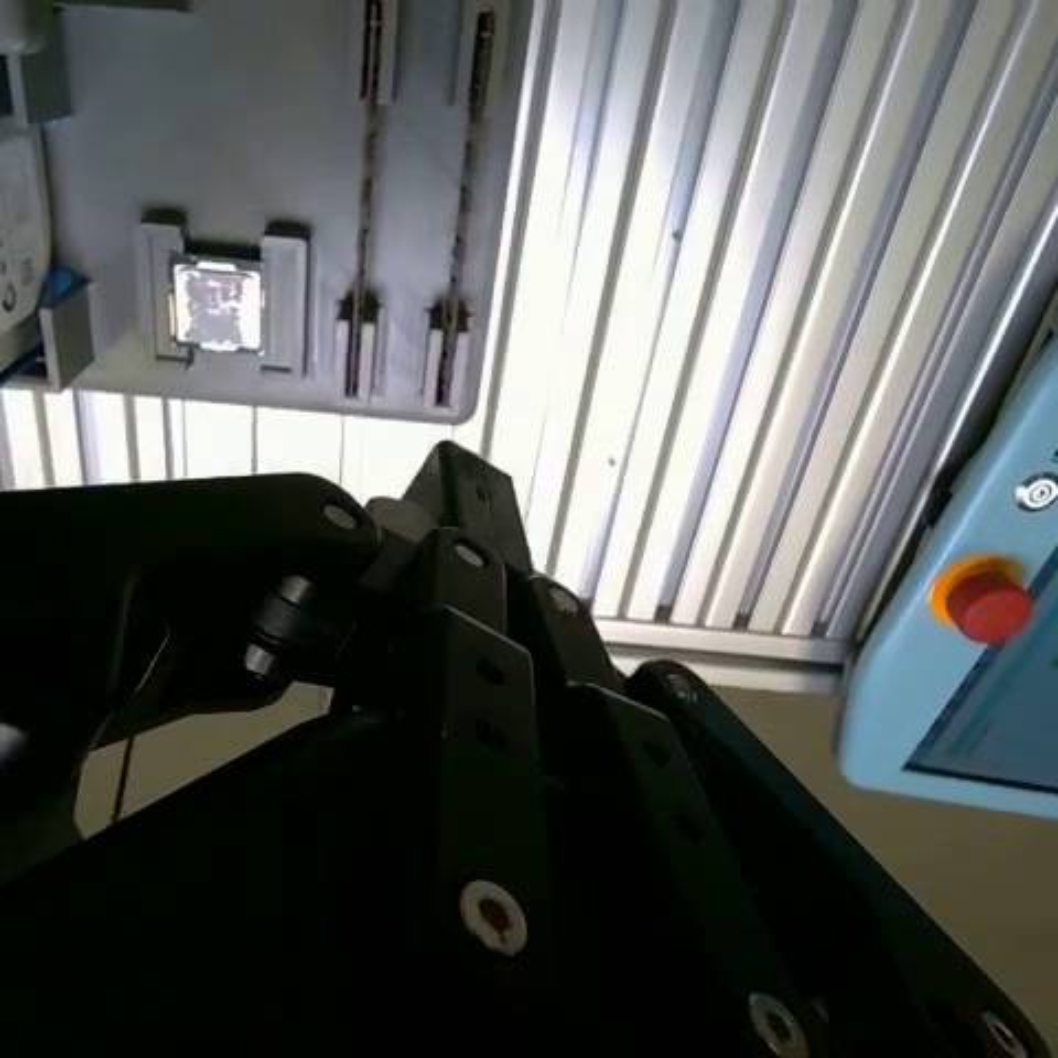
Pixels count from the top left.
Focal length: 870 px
> Do you know how wide the red button is, in inches?
~1.2 in
> Between the processor chip at x=214, y=292 and the red button at x=988, y=607, how far is it, in inches?
~13.1 in
> Estimate the distance from the camera to the red button. I need it in inches.
~13.8 in
> How wide is the processor chip at x=214, y=292, for grasping purposes, in inches?
~1.3 in
> depth from camera for the processor chip at x=214, y=292
I need it in inches.
~13.1 in
